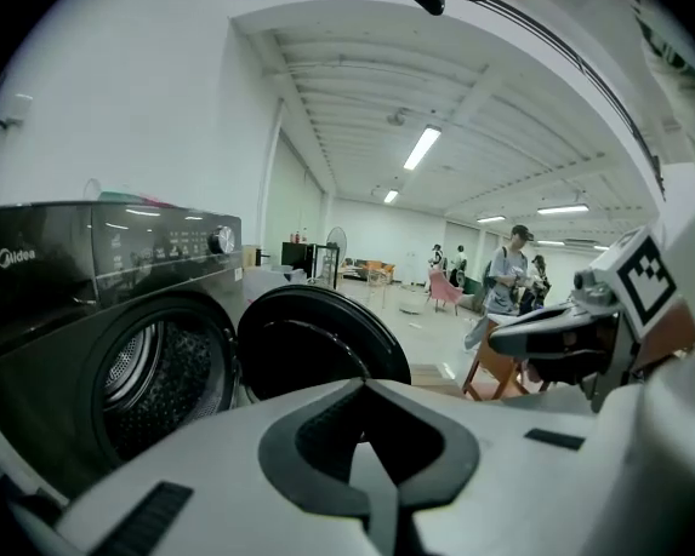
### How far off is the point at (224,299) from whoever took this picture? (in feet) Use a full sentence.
The point at (224,299) has a depth from the camera of 1.4ft.

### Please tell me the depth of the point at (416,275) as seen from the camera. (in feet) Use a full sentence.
The image puts the point at (416,275) at a depth of 19.4ft.

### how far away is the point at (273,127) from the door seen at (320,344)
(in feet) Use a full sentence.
distance from the door seen at (320,344) to the point at (273,127) is roughly 8.0ft

